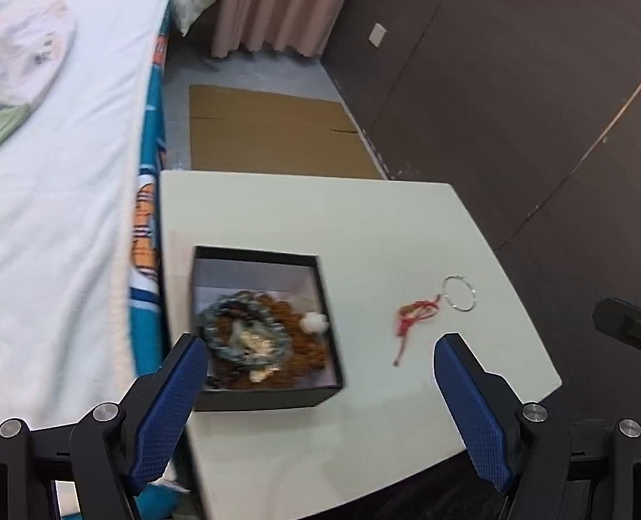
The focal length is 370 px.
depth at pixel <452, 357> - 9.9 cm
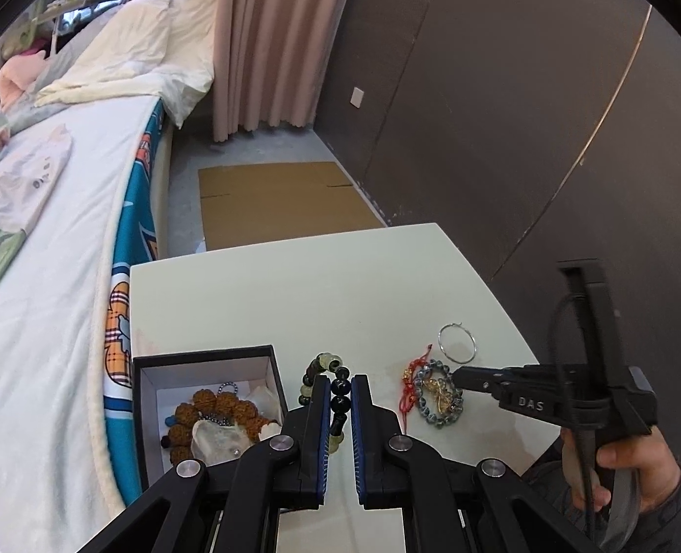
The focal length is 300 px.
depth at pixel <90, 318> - 22.7 cm
